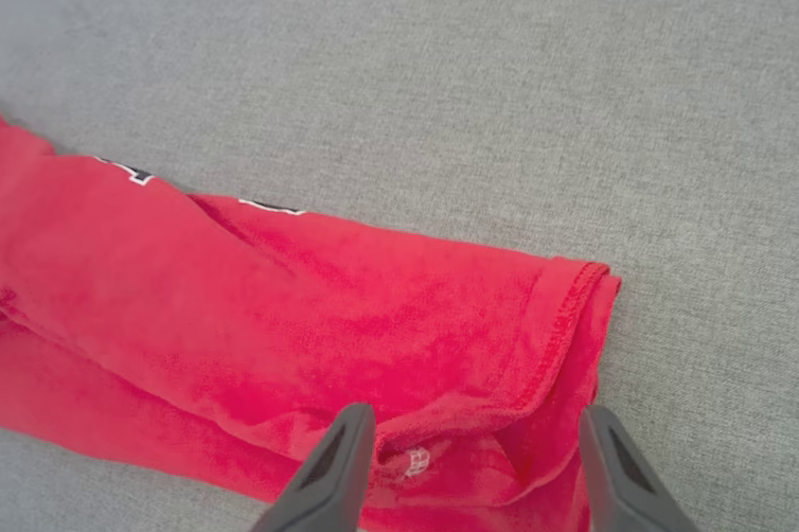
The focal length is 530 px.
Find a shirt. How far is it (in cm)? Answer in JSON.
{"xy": [267, 307], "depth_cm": 20.6}
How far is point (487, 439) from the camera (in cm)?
16.6
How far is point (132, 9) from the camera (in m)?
0.331
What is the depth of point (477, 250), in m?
0.196
